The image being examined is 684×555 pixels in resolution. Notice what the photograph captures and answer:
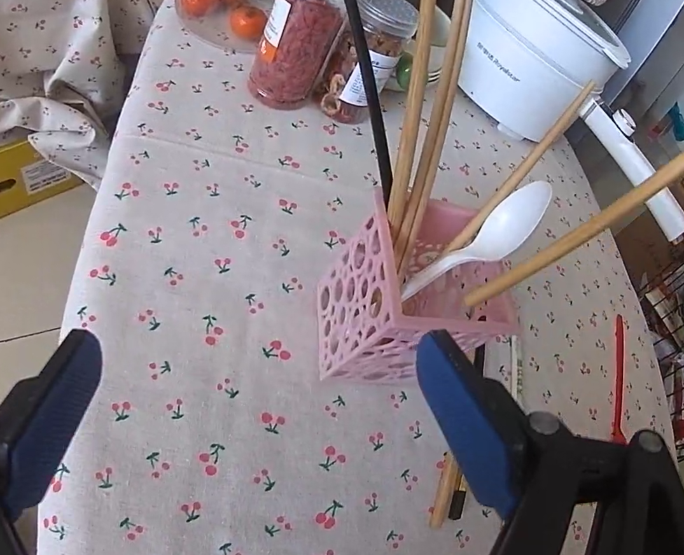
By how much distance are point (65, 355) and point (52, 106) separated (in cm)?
49.2

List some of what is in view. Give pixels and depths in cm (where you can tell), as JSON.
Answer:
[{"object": "wooden chopstick", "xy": [624, 208]}, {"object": "cherry-print tablecloth", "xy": [206, 214], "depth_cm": 27.8}, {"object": "white spoon", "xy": [493, 232], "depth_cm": 21.3}, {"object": "pink holder", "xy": [406, 294]}]

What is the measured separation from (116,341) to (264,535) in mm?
138

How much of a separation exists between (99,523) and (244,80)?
36.6cm

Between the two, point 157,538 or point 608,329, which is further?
point 608,329

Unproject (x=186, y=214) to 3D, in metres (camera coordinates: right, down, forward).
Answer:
(-0.103, -0.041, 0.271)

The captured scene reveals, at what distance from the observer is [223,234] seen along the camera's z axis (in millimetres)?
278

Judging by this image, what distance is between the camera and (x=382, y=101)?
42.4 cm

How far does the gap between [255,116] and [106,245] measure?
0.173 m

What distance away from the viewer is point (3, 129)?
15.27 inches

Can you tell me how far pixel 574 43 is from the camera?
36.8 cm

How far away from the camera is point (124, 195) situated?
0.257 m

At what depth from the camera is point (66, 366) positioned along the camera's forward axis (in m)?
0.081

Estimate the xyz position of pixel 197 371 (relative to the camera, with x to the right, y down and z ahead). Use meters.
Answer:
(-0.080, 0.055, 0.232)

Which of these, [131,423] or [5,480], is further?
[131,423]

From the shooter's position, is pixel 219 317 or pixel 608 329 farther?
pixel 608 329

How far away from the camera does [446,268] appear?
0.226 meters

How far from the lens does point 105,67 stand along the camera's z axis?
414 mm
